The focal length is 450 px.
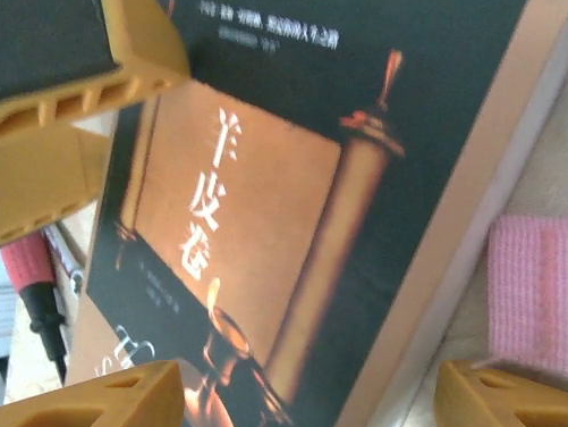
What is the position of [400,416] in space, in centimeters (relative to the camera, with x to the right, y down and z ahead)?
(2.7, 4.6, 9.9)

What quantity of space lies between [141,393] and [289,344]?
0.04m

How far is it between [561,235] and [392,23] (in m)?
0.05

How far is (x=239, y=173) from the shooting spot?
12.0cm

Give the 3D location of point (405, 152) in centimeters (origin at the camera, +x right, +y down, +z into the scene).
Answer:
(2.3, -1.2, 8.4)

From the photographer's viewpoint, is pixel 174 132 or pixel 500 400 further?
pixel 174 132

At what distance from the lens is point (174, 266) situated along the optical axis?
5.64 inches

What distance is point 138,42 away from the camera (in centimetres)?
10.4

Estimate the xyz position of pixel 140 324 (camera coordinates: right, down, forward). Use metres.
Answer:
(-0.051, 0.039, 0.159)

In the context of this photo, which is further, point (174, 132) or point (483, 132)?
point (174, 132)

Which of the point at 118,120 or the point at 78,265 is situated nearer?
the point at 118,120

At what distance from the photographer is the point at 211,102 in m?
0.13

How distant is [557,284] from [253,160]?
7.4 centimetres

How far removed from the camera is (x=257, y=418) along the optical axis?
113mm

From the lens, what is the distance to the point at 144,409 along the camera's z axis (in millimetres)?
76

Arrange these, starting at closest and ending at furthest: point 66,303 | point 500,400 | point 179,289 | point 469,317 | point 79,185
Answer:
point 500,400, point 469,317, point 179,289, point 79,185, point 66,303

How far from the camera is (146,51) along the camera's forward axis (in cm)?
10.7

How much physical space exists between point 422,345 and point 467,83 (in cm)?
5.1

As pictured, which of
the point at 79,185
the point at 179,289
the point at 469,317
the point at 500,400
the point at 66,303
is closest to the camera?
the point at 500,400

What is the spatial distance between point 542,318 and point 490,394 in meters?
0.02

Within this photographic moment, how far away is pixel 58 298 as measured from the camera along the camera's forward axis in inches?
9.97

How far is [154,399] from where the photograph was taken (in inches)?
3.15

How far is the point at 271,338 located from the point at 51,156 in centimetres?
12.5
